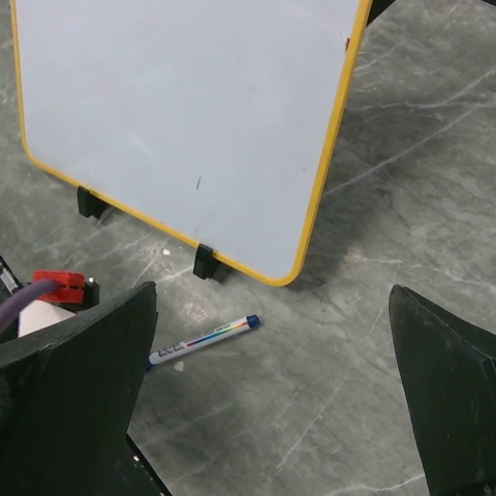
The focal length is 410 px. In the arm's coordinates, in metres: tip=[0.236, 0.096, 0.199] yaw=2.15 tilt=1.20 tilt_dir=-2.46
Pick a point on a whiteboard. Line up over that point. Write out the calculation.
Whiteboard: at (193, 111)
Spot straight below the gripper: (342, 339)
Gap right in the picture ≈ -0.093 m
Gap up in the picture ≈ 0.163 m
Picture right, in the arm's axes = (cos(yaw), sin(yaw)) = (cos(2.15), sin(2.15)) = (-0.547, 0.837)
Picture up, in the arm's axes = (-sin(yaw), cos(yaw)) = (-0.837, -0.547)
Move = gap right * picture right + gap up * picture up = -0.093 * (-0.547, 0.837) + 0.163 * (-0.837, -0.547) = (-0.086, -0.167) m
Goal = tip + move = (0.236, 0.096) + (-0.086, -0.167) = (0.150, -0.071) m
Length of the move = sqrt((-0.086)^2 + (-0.167)^2) = 0.188 m
Already lined up (within 0.02 m)? 0.188 >= 0.02, so no
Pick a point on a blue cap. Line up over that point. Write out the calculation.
Blue cap: at (253, 320)
Spot straight below the gripper: (342, 339)
Gap right in the picture ≈ -0.072 m
Gap up in the picture ≈ 0.016 m
Picture right, in the arm's axes = (cos(yaw), sin(yaw)) = (cos(2.15), sin(2.15)) = (-0.547, 0.837)
Picture up, in the arm's axes = (-sin(yaw), cos(yaw)) = (-0.837, -0.547)
Move = gap right * picture right + gap up * picture up = -0.072 * (-0.547, 0.837) + 0.016 * (-0.837, -0.547) = (0.026, -0.069) m
Goal = tip + move = (0.236, 0.096) + (0.026, -0.069) = (0.262, 0.027) m
Length of the move = sqrt(0.026^2 + (-0.069)^2) = 0.074 m
Already lined up (within 0.02 m)? 0.074 >= 0.02, so no
